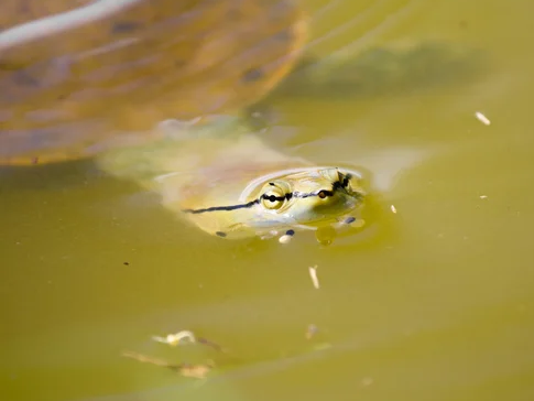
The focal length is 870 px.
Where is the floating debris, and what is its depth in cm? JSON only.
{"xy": [175, 367], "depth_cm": 22.6}
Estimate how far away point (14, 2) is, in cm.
29.2
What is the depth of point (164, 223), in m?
0.254
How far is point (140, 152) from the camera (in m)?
0.273
